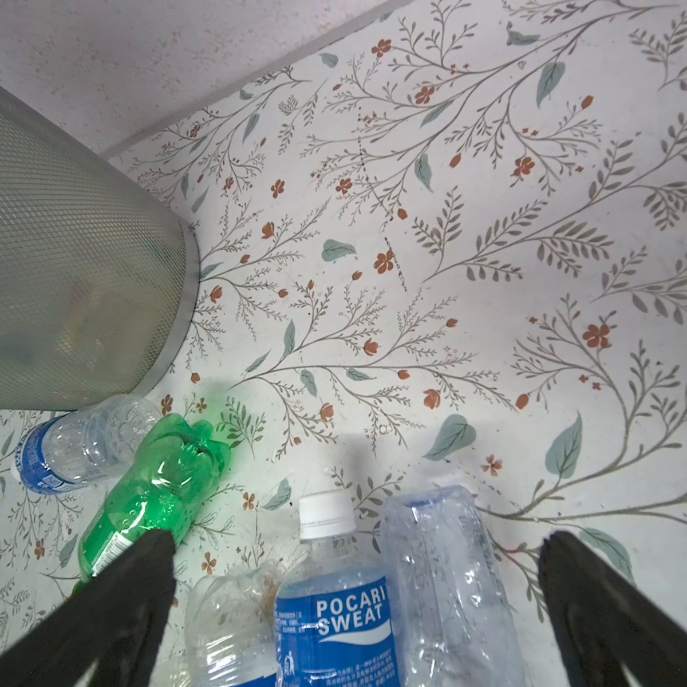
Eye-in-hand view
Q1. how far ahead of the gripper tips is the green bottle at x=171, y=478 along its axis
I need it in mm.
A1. 141 millimeters ahead.

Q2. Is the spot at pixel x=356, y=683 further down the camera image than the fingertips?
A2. Yes.

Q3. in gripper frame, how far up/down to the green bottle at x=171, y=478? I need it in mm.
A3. Go 120 millimeters down.

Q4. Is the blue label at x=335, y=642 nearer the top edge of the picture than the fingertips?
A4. No.

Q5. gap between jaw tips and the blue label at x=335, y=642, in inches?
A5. Estimated at 4.5 inches.

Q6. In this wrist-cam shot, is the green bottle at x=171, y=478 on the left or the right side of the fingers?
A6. My answer: left.

